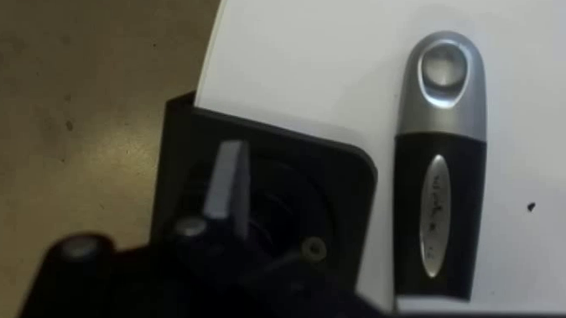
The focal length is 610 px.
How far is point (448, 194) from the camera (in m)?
0.191
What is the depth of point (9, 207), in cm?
119.2
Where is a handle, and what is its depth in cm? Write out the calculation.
Pixel: (441, 159)
Opposite edges: (433, 295), (441, 133)
Span in pixels = sqrt((441 - 433)**2 + (295 - 133)**2) = 162 px
Real span ~ 5.1 cm
Distance = focal length * real span / span in pixels = 610 * 5.1 / 162 = 19.2 cm
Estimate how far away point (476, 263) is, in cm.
21.5
